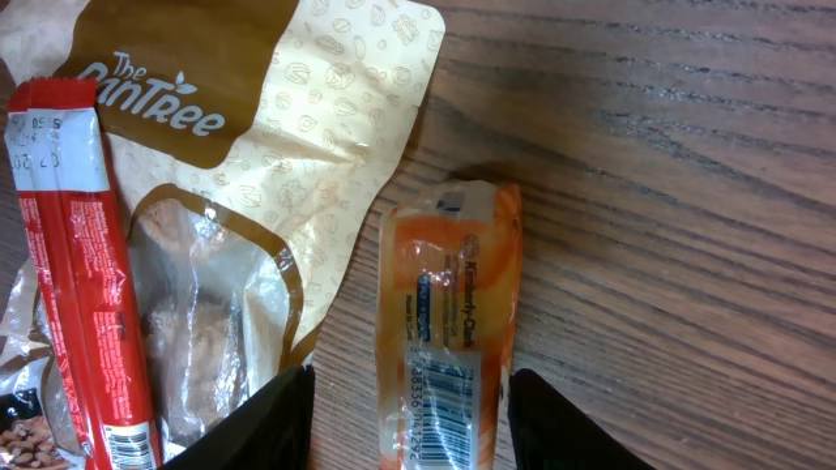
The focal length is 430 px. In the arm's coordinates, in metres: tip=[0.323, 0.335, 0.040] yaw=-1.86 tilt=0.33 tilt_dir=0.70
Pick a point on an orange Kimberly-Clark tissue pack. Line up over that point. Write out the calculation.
Orange Kimberly-Clark tissue pack: at (451, 234)
Spot straight below the gripper: (413, 388)
Error right in the image ≈ 0.009 m
Error up in the image ≈ 0.038 m
Image right, in the arm's axes = (cos(yaw), sin(yaw)) = (cos(-1.86), sin(-1.86)) = (-0.285, -0.958)
Image up, in the arm's axes = (-sin(yaw), cos(yaw)) = (0.958, -0.285)
Move = error right * image right + error up * image up = 0.009 * (-0.285, -0.958) + 0.038 * (0.958, -0.285) = (0.034, -0.019) m
New position = tip + move = (0.323, 0.335) + (0.034, -0.019) = (0.357, 0.316) m
Distance to move = sqrt(0.034^2 + (-0.019)^2) = 0.039 m
Lined up before the move (within 0.02 m)? 0.039 >= 0.02, so no
